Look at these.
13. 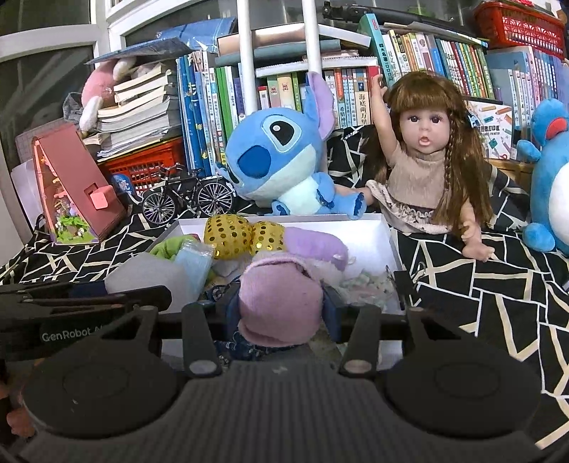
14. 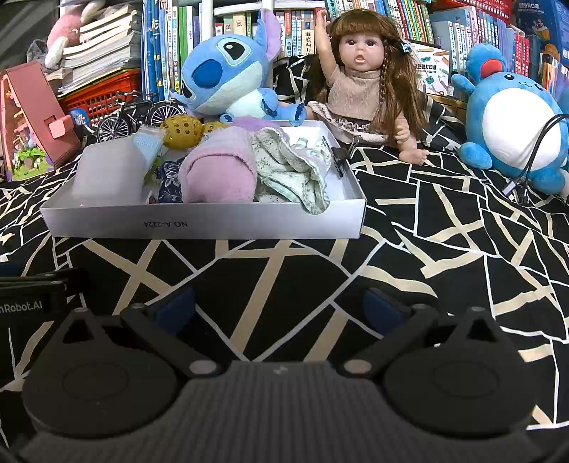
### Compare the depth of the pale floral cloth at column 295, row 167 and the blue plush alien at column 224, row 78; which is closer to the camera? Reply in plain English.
The pale floral cloth is the nearer one.

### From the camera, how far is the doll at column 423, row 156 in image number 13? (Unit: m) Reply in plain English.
0.292 m.

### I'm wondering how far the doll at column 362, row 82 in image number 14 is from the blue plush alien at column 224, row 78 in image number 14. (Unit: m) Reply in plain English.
Straight line: 0.197 m.

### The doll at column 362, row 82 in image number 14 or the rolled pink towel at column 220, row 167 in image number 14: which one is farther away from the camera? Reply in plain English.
Probably the doll.

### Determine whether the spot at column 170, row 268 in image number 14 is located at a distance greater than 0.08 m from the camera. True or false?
true

